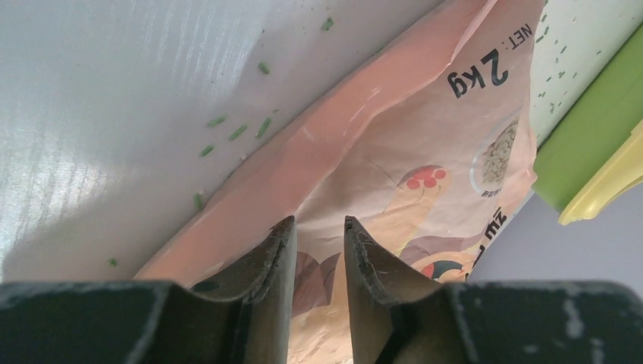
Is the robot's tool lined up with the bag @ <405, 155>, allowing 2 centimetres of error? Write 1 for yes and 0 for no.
0
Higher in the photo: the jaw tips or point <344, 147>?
point <344, 147>
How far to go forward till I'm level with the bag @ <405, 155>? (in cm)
2.9 centimetres
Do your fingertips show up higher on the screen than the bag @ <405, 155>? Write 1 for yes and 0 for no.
0
